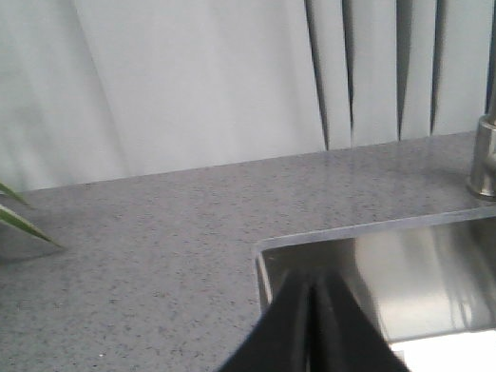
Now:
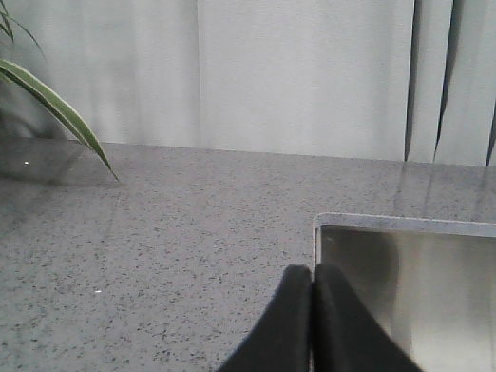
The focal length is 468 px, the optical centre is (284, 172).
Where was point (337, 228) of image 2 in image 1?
[276, 249]
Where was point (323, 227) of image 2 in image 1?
[264, 252]
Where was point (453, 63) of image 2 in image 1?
[355, 57]
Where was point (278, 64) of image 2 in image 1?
[190, 87]
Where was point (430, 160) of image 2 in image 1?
[349, 144]
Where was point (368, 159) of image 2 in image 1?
[293, 155]
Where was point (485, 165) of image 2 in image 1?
[397, 139]
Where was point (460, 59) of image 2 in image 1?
[361, 53]
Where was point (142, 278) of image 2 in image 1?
[111, 366]
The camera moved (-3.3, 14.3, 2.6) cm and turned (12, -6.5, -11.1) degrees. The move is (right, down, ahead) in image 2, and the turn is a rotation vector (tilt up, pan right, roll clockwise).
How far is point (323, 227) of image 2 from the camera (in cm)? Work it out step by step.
In image 1: (264, 252)
Lens distortion: small
Without the rotation = (264, 252) rotated by (-12, 6.5, 11.1) degrees = (292, 357)
Disparity in y = 357 − 227 = 130 px
Pixels from centre = 357 − 172 = 185 px
Depth = (focal length × move down − pixels from centre × move ahead) ÷ disparity = (468 × 14.3 − 185 × 2.6) ÷ 130 = (6692.4 − 481) ÷ 130 = 6211.4 ÷ 130 = 47.8 cm
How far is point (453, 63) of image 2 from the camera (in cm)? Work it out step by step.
In image 1: (355, 57)
Lens distortion: small
Without the rotation = (355, 57) rotated by (-12, 6.5, 11.1) degrees = (419, 176)
Disparity in y = 176 − 63 = 113 px
Pixels from centre = 176 − 172 = 4 px
Depth = (focal length × move down − pixels from centre × move ahead) ÷ disparity = (468 × 14.3 − 4 × 2.6) ÷ 113 = (6692.4 − 10.4) ÷ 113 = 6682 ÷ 113 = 59.1 cm
